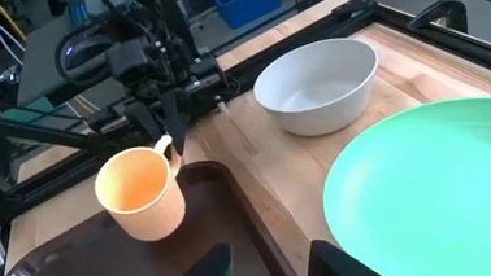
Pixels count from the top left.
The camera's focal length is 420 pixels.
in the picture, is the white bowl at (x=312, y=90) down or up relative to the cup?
Up.
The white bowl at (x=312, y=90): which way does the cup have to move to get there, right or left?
Right.
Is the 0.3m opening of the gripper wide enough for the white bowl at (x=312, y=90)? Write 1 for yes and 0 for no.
1
